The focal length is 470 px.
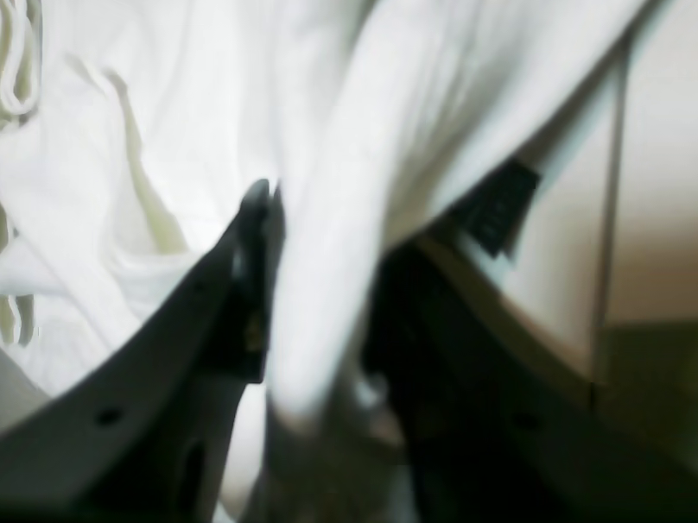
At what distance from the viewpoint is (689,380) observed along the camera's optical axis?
0.087 meters

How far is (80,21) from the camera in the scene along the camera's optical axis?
0.549ft

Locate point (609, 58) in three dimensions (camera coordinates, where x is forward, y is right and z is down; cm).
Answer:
(8.2, 4.4, -3.4)

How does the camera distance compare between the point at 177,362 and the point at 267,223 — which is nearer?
the point at 177,362

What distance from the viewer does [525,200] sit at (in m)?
0.096

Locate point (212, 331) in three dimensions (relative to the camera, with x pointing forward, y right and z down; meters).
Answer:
(0.073, -0.021, 0.011)

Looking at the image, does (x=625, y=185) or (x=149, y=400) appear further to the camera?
(x=625, y=185)

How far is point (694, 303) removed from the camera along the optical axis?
85 mm

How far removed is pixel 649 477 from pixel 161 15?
0.162m

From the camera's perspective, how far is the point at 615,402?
9.4 centimetres

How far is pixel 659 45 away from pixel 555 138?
21mm

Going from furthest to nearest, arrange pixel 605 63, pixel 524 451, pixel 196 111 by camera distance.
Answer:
1. pixel 196 111
2. pixel 605 63
3. pixel 524 451

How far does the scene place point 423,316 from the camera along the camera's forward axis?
7.8cm

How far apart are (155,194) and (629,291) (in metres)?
0.125

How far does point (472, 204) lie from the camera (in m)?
0.097

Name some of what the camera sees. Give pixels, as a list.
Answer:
- white T-shirt [176, 70]

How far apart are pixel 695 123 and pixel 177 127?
12.2 centimetres

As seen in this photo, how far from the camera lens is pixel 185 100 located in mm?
134
